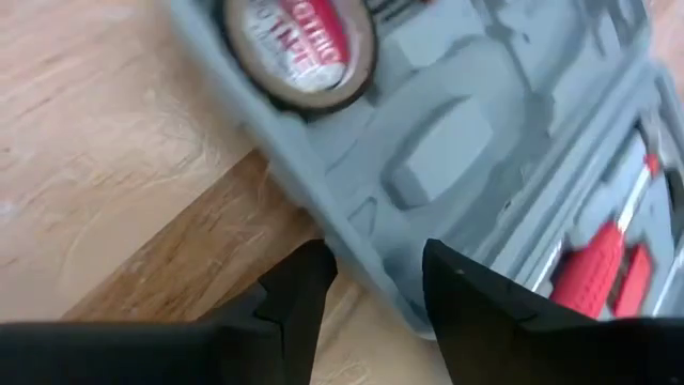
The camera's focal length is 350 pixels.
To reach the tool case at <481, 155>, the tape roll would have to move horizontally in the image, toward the right.
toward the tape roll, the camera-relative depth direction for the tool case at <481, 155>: closer
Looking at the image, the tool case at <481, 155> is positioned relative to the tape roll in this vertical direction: down.
